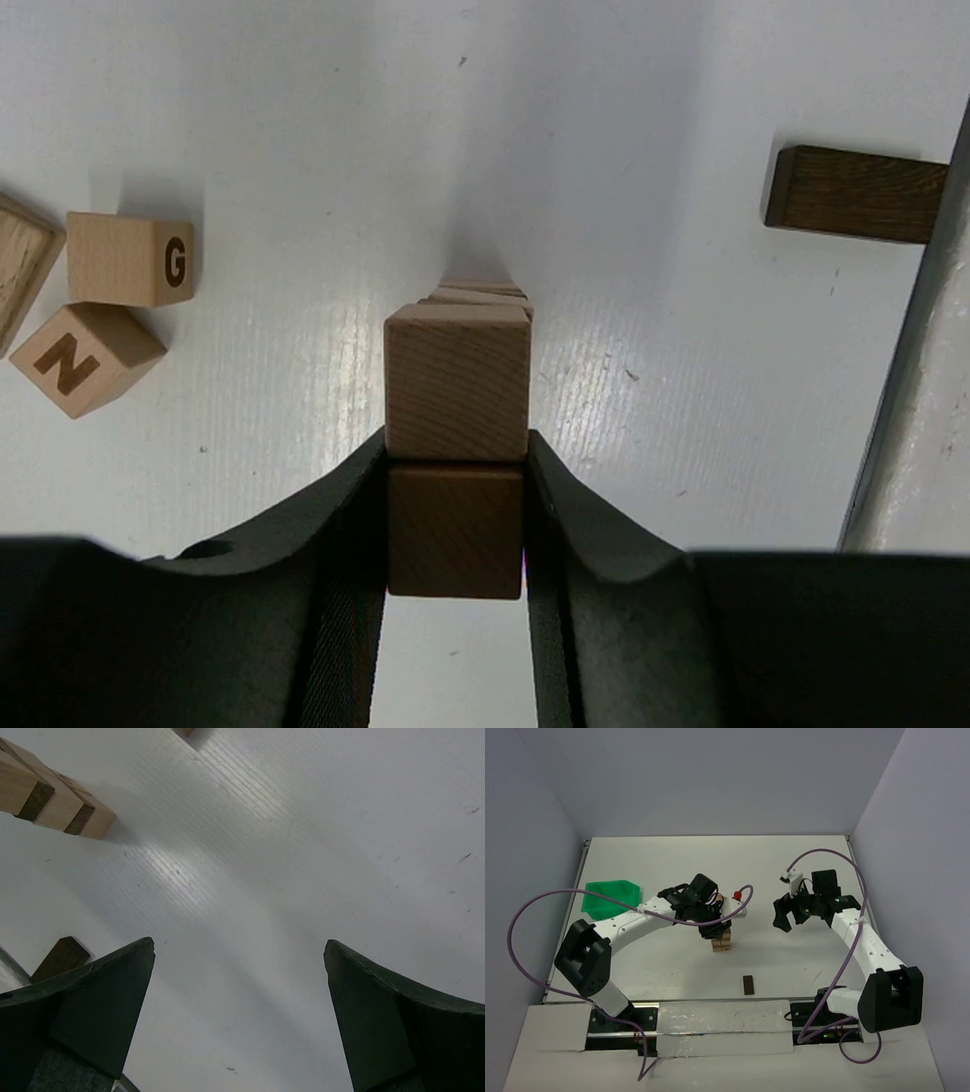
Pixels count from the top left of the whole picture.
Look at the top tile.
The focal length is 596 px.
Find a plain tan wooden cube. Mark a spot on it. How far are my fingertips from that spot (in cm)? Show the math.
Where the fingertips would meet: pixel (459, 438), depth ≈ 14.9 cm
Plain tan wooden cube: pixel (455, 531), depth ≈ 12.4 cm
Forward = object depth − fingertip depth = 12.4 − 14.9 = -2.5 cm
Right of the fingertips ≈ 0.0 cm
Down from the fingertips ≈ 1.6 cm
Straight-line distance = √(forward² + right² + down²) = √((-2.5)² + 0.0² + 1.6²) = 3.0 cm
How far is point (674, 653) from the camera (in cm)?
3.9
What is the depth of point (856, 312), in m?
0.242
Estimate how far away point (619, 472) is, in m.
0.253
